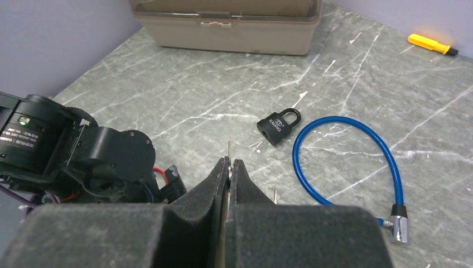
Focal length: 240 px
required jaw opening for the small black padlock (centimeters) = 5
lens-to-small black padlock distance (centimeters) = 48
